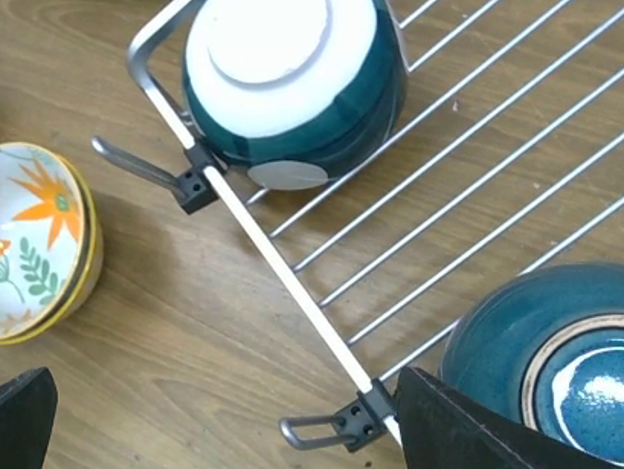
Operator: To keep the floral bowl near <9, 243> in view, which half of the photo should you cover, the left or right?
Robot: right
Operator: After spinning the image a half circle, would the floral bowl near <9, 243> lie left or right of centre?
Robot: right
